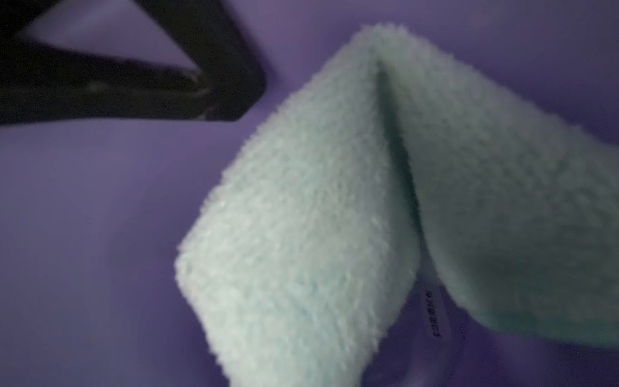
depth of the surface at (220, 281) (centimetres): 6.1
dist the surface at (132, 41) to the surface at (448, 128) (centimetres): 7.6
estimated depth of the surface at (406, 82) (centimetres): 6.4
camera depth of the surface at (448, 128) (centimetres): 6.3
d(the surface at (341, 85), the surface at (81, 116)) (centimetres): 5.8
